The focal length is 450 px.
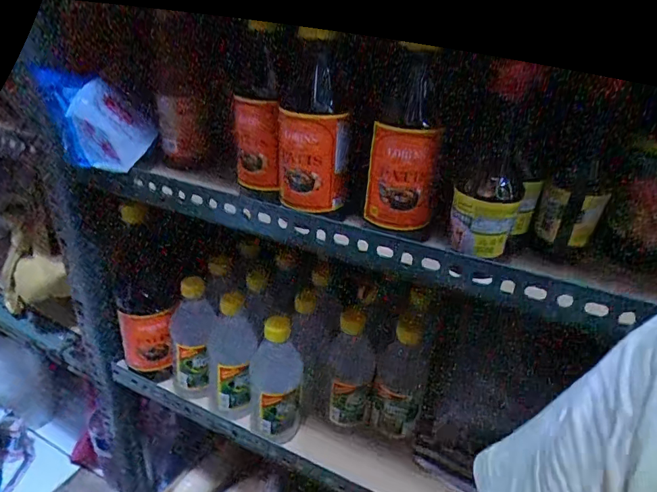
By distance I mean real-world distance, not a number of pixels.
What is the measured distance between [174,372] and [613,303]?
20.93 inches

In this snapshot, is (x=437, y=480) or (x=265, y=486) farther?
(x=265, y=486)

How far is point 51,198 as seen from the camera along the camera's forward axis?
21.04 inches

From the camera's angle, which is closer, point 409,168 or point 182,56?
point 409,168

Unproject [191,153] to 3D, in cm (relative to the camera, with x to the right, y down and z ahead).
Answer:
(-14.5, -9.8, 47.4)

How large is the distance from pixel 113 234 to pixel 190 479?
43.5cm

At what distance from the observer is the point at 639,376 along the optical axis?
211mm

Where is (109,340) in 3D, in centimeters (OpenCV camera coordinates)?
(-30.8, 13.3, 62.9)

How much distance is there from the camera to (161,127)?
0.485 m

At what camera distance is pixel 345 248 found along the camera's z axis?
382 mm

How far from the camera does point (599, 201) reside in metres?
0.339

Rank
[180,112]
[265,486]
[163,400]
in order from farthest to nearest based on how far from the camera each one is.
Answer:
1. [265,486]
2. [163,400]
3. [180,112]

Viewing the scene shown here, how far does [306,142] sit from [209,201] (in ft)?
0.390

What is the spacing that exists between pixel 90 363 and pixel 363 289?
0.475 meters

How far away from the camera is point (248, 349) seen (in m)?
0.588

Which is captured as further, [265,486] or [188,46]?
[265,486]

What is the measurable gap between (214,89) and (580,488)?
1.307 ft

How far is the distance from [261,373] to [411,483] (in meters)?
0.230

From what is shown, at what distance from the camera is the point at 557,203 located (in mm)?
348

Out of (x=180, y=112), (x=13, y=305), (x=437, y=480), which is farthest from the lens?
(x=13, y=305)

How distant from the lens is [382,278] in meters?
0.392

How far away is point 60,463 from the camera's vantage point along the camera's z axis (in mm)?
928

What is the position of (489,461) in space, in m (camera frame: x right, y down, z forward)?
(0.121, 0.162, 0.336)
